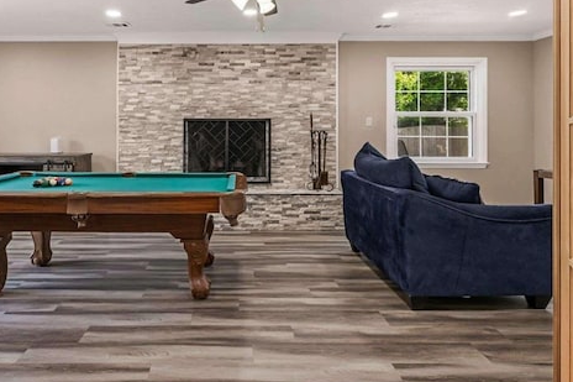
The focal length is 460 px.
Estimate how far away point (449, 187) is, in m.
2.89
